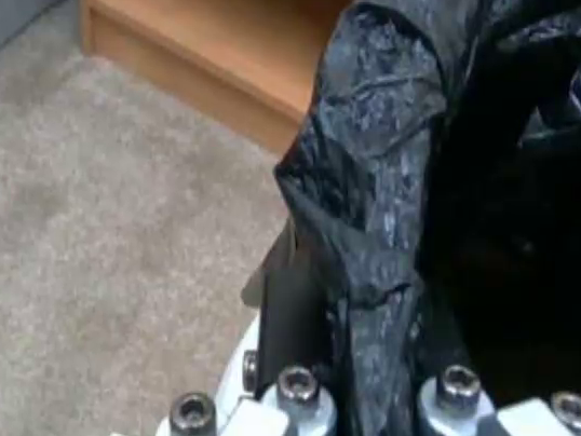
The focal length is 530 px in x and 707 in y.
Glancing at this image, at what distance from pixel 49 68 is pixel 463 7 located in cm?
64.6

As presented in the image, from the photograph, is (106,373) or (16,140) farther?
(16,140)

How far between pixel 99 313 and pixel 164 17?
0.329 m

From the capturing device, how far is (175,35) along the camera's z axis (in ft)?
2.218

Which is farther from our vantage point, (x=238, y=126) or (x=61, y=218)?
(x=238, y=126)

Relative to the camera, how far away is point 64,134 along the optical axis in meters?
0.615

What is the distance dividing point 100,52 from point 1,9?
0.397 feet

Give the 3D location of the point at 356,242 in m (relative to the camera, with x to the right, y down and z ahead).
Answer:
(0.014, 0.004, 0.108)

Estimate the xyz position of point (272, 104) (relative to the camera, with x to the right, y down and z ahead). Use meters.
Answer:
(-0.022, -0.105, 0.658)

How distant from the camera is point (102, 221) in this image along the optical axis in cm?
55.5

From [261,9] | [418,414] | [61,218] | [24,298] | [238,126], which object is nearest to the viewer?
[418,414]

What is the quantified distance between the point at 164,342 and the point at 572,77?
39.6 centimetres

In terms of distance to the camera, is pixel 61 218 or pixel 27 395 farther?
pixel 61 218

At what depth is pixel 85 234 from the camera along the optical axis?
53.9 cm

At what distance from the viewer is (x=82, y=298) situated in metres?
0.496

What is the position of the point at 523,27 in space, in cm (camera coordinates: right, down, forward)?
(7.5, -4.6, 17.2)

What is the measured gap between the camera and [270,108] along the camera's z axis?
26.26 inches

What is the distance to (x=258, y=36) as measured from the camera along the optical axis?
72.4 centimetres

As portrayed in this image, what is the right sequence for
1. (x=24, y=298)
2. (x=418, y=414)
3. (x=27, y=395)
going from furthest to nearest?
(x=24, y=298) → (x=27, y=395) → (x=418, y=414)

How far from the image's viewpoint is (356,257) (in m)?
0.107

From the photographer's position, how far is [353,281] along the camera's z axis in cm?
10.5

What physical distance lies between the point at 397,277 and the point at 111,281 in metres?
0.458

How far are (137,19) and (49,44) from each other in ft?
0.424
